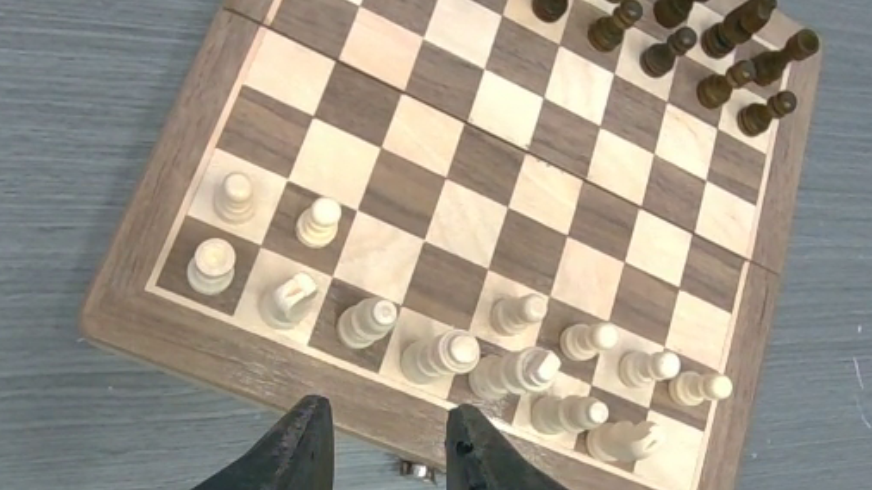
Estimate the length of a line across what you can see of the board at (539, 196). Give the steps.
True size: about 28.9 cm
Endpoints: (191, 70), (778, 283)
Apparent size = sqrt((778 - 191)^2 + (283 - 70)^2) = 624 px
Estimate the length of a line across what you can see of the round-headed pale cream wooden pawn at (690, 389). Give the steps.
True size: about 2.6 cm
Endpoints: (669, 389), (731, 389)
Apparent size = 731 - 669 = 62 px
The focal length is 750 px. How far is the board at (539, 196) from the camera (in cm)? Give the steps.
Depth = focal length * true size / apparent size = 750 * 28.9 / 624 = 34.7 cm
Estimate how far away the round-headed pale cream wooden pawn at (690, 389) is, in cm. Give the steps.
Depth = focal length * true size / apparent size = 750 * 2.6 / 62 = 31.5 cm
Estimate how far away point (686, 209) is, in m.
0.356
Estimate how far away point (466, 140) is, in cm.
32.7
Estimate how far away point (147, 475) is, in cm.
29.2
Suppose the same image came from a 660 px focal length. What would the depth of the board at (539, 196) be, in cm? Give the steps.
Depth = focal length * true size / apparent size = 660 * 28.9 / 624 = 30.6 cm
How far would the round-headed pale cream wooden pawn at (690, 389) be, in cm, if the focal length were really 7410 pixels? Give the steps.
Depth = focal length * true size / apparent size = 7410 * 2.6 / 62 = 310.7 cm
